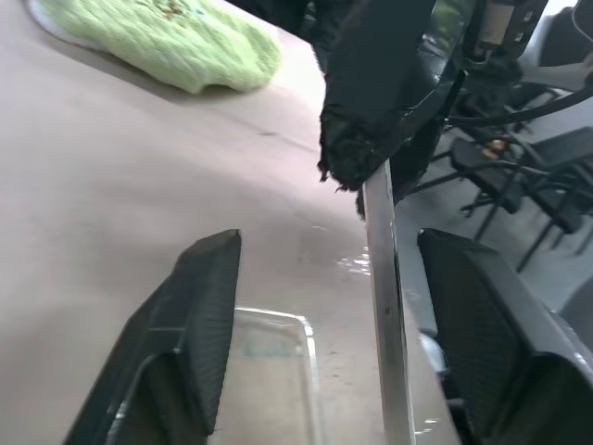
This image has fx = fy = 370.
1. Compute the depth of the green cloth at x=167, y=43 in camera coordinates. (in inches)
11.4 in
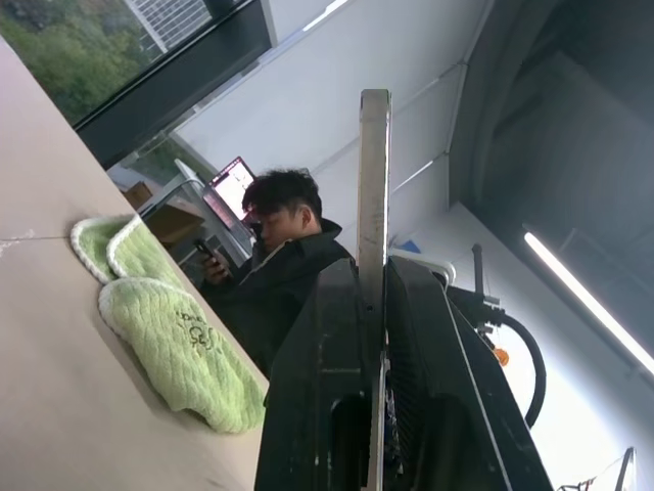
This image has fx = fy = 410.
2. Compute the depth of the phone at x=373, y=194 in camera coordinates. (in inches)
3.6 in
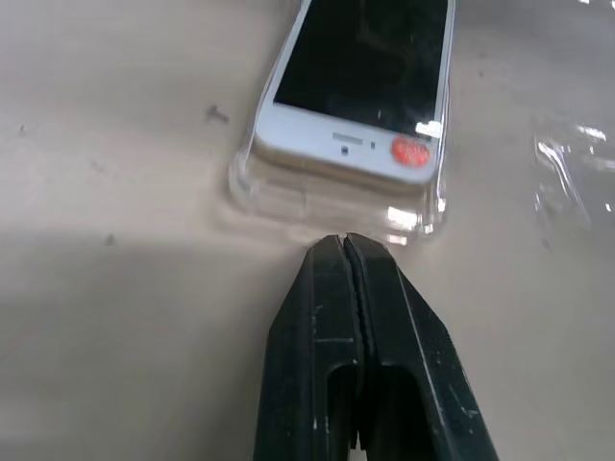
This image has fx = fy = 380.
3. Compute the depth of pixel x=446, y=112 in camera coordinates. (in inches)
4.7 in
